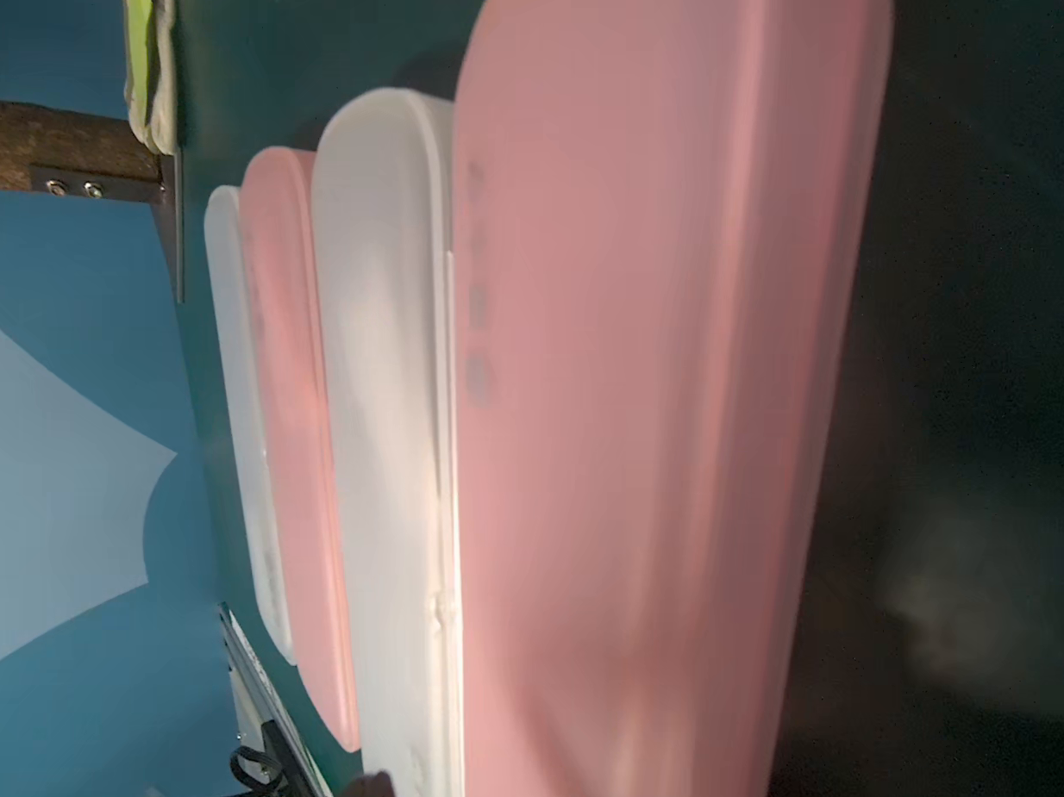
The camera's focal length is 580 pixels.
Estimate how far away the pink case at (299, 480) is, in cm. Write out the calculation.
True size ≈ 20.2 cm
Opposite edges: (273, 148), (318, 711)
Size in pixels = sqrt((318 - 273)^2 + (711 - 148)^2) = 565 px
Distance = focal length * true size / size in pixels = 580 * 20.2 / 565 = 20.7 cm
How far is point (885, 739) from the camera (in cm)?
7.7
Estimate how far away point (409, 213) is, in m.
0.122
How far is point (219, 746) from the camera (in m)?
0.664
